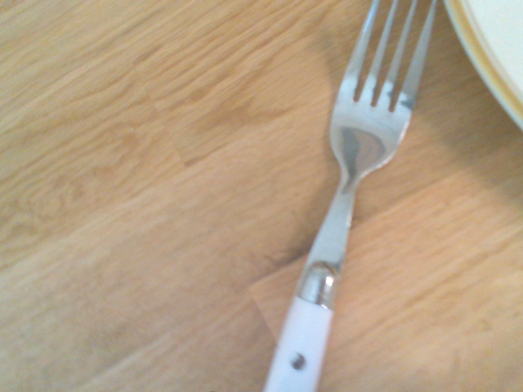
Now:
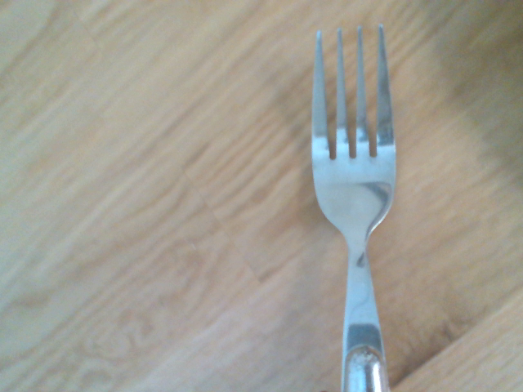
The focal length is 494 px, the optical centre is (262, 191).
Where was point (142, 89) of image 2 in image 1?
out of view
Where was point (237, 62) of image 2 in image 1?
out of view
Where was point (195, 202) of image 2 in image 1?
[140, 92]
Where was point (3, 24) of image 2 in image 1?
out of view
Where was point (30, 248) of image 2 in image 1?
out of view
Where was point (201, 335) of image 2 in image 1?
[126, 204]
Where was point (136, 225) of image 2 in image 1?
[85, 105]
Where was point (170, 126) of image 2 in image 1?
[129, 26]
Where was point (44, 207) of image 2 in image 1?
[5, 79]
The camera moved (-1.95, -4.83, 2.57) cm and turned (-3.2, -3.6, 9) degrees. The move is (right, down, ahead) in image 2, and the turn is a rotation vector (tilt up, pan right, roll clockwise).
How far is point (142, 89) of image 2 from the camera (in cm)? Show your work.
In image 1: out of view, so can't triangulate
Depth ≈ 18.7 cm
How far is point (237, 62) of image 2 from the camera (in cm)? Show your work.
In image 1: out of view, so can't triangulate
Depth ≈ 18.2 cm
